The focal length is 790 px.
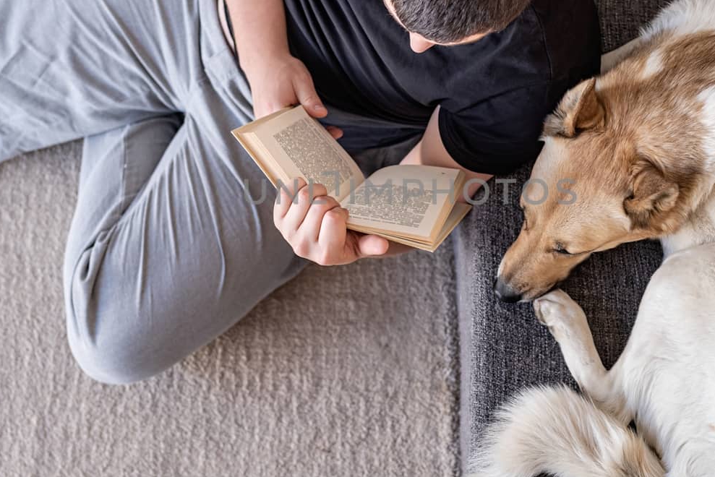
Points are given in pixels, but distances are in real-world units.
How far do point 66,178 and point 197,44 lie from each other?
626mm

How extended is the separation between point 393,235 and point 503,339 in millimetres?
326

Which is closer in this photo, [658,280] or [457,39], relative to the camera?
[457,39]

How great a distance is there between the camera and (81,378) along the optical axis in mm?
1883

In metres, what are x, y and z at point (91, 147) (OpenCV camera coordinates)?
(-0.59, -0.20, 1.79)

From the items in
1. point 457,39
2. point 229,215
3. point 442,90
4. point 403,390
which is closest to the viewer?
point 457,39

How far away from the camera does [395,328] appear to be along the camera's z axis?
1.89 meters

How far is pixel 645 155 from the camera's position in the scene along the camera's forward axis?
4.30ft

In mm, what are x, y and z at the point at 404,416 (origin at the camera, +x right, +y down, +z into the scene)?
(109, 404, 1833)

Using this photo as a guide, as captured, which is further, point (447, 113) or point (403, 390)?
point (403, 390)

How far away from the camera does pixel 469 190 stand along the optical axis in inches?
58.2

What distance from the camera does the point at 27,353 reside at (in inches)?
74.8

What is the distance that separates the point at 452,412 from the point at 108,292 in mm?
796

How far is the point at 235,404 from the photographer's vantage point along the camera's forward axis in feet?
6.08

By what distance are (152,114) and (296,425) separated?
763 millimetres

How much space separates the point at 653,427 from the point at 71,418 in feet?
4.13

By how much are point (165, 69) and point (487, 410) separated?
914mm

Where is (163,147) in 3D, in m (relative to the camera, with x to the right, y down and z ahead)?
(-0.42, -0.20, 1.74)

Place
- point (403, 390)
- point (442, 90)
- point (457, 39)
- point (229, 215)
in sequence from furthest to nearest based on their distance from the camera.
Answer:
point (403, 390) → point (229, 215) → point (442, 90) → point (457, 39)

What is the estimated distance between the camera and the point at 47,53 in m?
1.62

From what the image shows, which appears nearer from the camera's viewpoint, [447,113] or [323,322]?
[447,113]

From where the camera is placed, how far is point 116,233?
63.2 inches

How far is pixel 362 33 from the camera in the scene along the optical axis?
133cm
